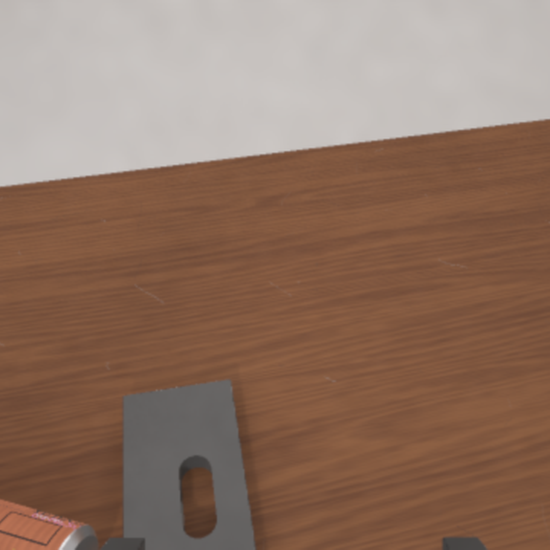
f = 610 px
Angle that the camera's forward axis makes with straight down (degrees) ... 45
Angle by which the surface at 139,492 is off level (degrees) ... 0
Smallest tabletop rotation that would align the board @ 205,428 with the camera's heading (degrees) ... 9
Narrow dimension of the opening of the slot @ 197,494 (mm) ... 20
